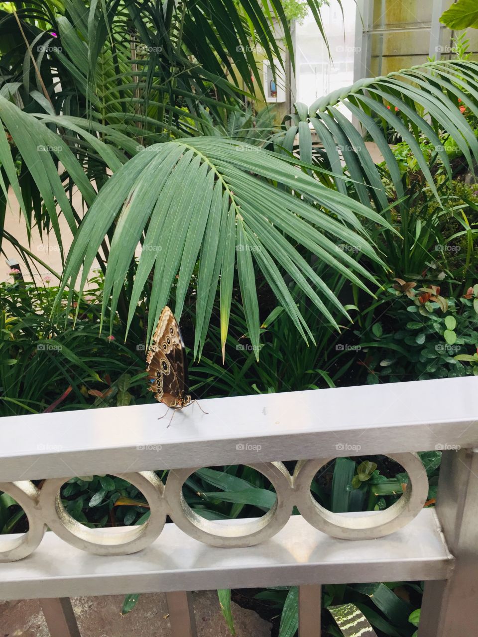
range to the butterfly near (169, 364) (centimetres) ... 52.1
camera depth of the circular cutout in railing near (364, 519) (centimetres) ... 51.5
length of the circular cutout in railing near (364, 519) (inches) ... 3.9
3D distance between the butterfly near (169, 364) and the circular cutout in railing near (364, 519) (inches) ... 7.9
